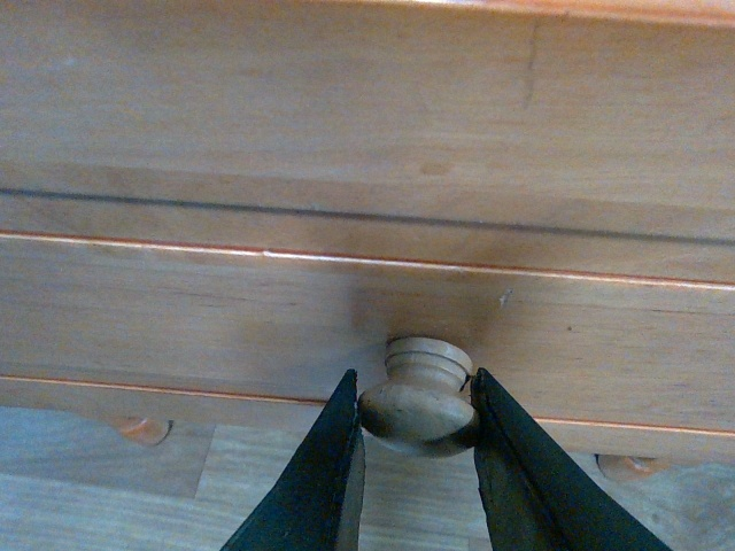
**depth of the spot at (242, 294)
Answer in cm.**
roughly 8.3 cm

**What's the distance between the spot at (138, 431) and the drawer knob @ (424, 402) (cm)?**
roughly 35.7 cm

**Distance of the drawer knob @ (424, 402) from camera < 5 cm? (Y/N)**
N

**Estimate the real-world distance between the spot at (209, 315) and the spot at (440, 207). Answer in cm.**
roughly 5.2 cm

**Need to know if the spot at (209, 315) is further from the camera than the spot at (138, 431). (Y/N)**
N

**Estimate depth: the spot at (502, 439). Answer in cm.**
roughly 7.5 cm

**Find the depth of the spot at (300, 188). Answer in cm.**
roughly 6.4 cm

